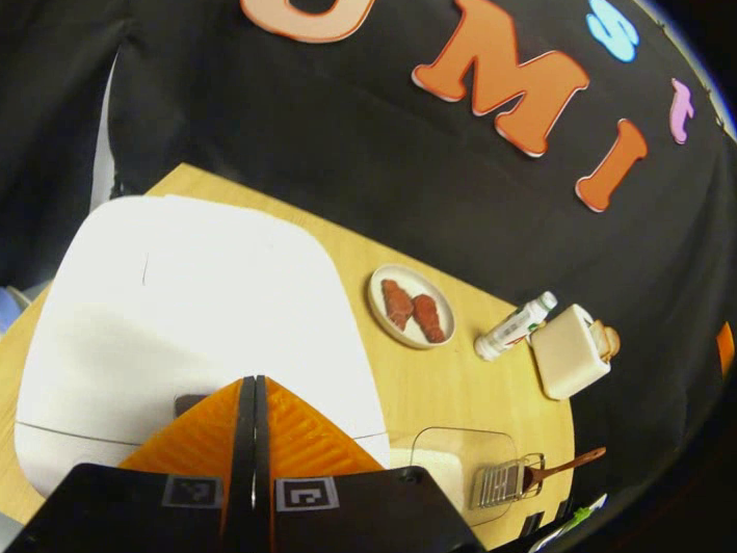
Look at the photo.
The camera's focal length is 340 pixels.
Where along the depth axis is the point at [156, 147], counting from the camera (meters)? 0.76 m
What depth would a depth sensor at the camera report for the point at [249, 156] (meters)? 0.73 m
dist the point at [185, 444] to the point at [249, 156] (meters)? 0.80 m
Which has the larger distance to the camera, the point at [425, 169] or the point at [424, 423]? the point at [425, 169]
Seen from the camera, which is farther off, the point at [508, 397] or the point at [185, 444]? the point at [508, 397]
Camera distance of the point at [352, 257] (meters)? 0.70 m
